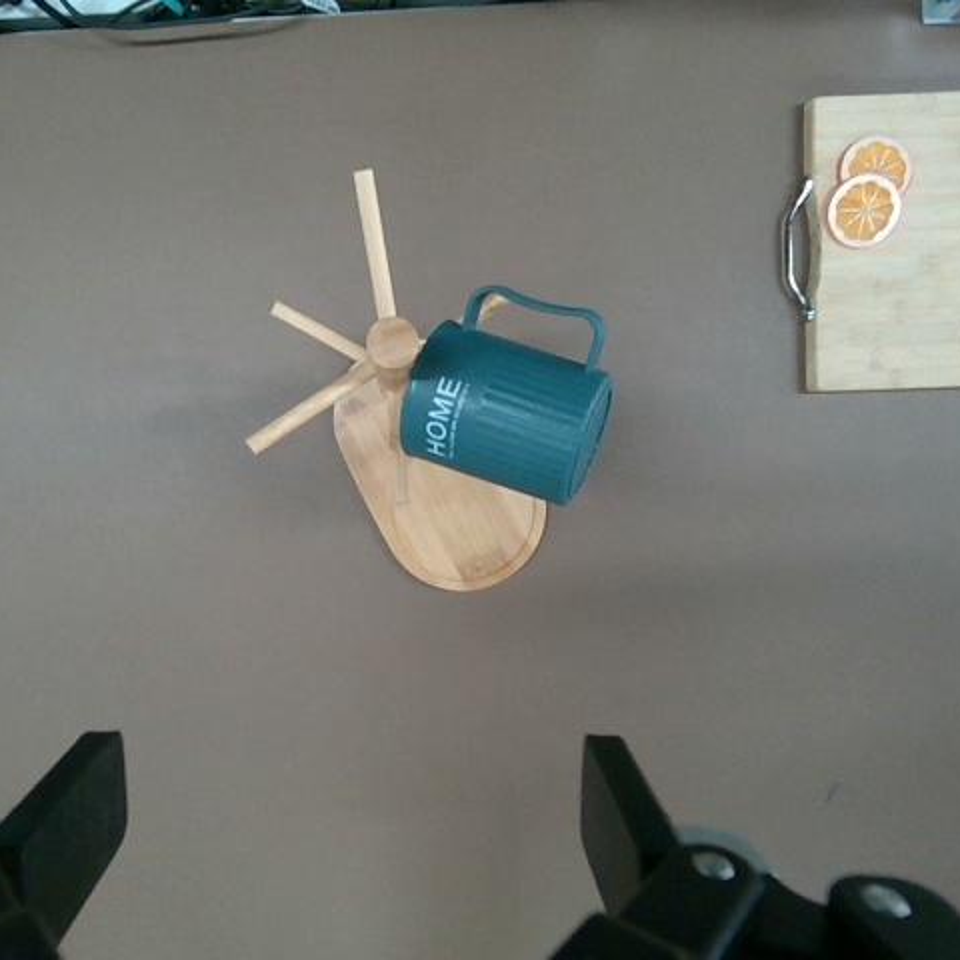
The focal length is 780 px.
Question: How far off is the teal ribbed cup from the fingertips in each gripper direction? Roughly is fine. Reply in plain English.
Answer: It's 0.06 meters right, 0.08 meters up and 0.24 meters forward.

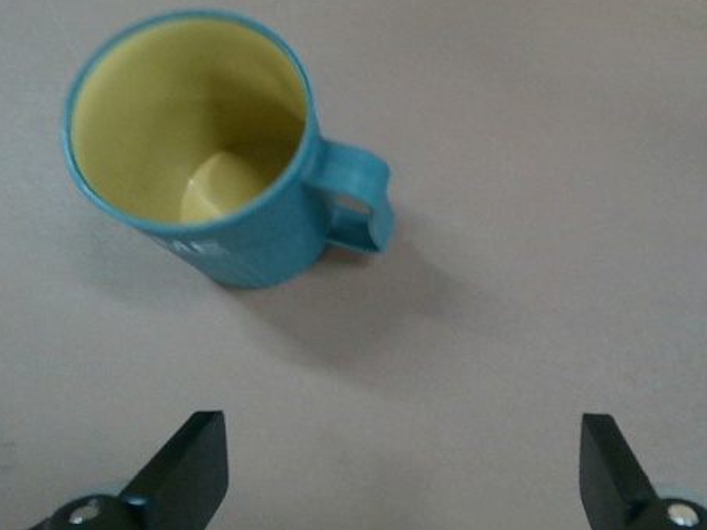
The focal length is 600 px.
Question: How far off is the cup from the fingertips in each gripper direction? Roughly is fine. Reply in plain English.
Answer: It's 0.10 meters left, 0.09 meters up and 0.12 meters forward.

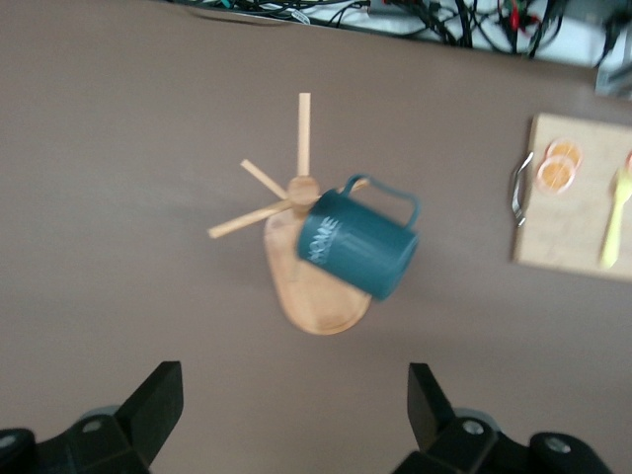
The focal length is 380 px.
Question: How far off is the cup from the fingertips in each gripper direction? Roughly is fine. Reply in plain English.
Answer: It's 0.04 meters right, 0.05 meters up and 0.18 meters forward.

